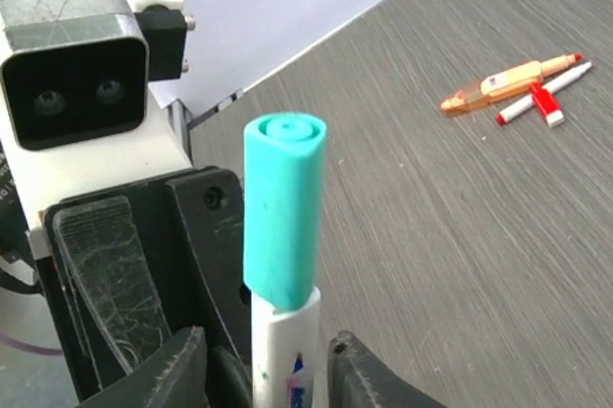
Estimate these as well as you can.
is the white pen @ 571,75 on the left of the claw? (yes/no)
No.
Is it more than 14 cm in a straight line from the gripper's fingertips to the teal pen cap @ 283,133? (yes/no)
No.
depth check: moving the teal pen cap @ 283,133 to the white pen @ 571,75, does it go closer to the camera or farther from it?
farther
